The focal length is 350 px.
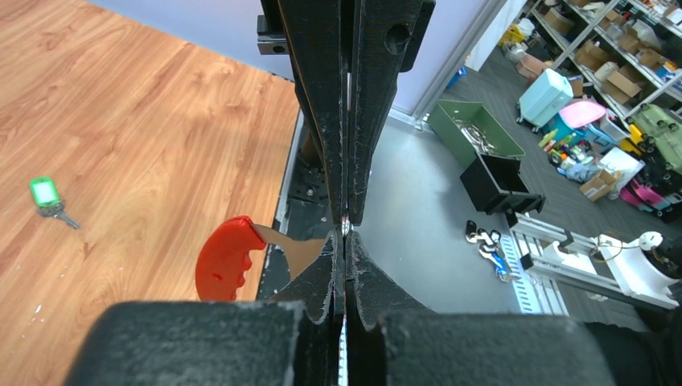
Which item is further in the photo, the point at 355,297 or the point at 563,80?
the point at 563,80

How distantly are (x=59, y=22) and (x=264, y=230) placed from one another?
725 millimetres

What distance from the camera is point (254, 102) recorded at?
693mm

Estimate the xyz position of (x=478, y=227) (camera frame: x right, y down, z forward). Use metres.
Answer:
(0.275, 0.065, 0.730)

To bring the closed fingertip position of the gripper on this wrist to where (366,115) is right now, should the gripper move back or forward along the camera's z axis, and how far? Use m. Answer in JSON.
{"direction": "back", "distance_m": 0.021}

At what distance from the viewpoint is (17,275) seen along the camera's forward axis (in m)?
0.36

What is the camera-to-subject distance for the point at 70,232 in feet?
1.33

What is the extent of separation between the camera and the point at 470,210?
0.76 meters

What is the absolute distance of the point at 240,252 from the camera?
7.04 inches

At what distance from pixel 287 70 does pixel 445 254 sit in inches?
21.87

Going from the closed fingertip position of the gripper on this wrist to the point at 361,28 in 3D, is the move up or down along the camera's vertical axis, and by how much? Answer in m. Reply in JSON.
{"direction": "up", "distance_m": 0.071}

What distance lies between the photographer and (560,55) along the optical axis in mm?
4255

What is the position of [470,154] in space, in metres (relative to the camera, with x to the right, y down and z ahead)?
(0.291, -0.099, 0.824)

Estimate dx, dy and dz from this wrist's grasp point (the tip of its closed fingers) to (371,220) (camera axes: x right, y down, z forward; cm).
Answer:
(4.4, 2.6, 46.8)

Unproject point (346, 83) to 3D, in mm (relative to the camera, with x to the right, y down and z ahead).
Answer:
(0, -41, 125)

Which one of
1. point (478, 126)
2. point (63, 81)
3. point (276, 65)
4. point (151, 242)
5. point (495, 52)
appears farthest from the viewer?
point (495, 52)

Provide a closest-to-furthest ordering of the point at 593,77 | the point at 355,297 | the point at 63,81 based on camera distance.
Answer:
the point at 355,297 → the point at 63,81 → the point at 593,77

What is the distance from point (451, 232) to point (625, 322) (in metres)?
2.06

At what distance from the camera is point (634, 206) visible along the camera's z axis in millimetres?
3418

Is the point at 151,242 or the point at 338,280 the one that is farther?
the point at 151,242

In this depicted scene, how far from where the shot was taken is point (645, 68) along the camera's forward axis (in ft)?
12.18

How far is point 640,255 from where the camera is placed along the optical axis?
0.76 meters

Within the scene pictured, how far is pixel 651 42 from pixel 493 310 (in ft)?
15.94

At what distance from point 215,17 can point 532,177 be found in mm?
2802

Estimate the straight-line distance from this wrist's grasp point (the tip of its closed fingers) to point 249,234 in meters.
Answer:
0.05

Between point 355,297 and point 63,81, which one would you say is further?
point 63,81

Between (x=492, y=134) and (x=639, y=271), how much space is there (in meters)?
0.46
